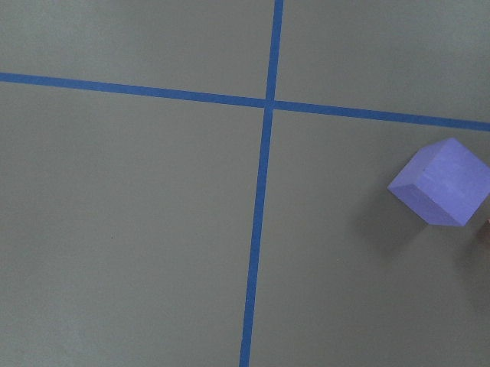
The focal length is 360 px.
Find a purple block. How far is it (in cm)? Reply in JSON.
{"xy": [442, 181], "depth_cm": 32.7}
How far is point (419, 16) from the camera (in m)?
0.400
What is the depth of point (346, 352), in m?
0.373
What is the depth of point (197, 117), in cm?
38.7
